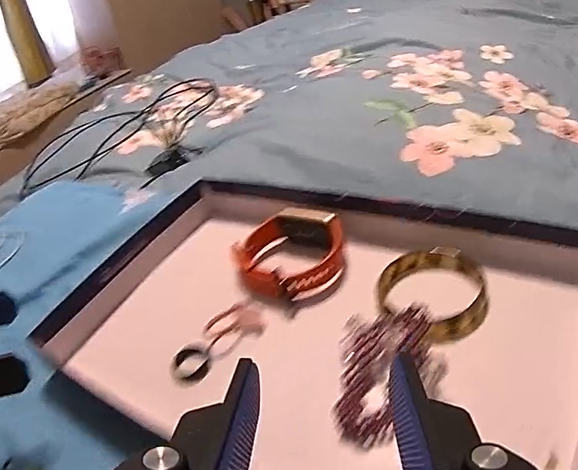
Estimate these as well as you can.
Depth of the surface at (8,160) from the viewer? I'd estimate 190.6cm.
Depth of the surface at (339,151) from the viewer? I'd estimate 52.9cm.
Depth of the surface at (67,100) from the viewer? I'd estimate 213.5cm.
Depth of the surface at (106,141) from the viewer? I'd estimate 88.4cm.
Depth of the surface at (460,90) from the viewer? I'd estimate 60.7cm.
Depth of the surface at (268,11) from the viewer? I'd estimate 233.1cm.
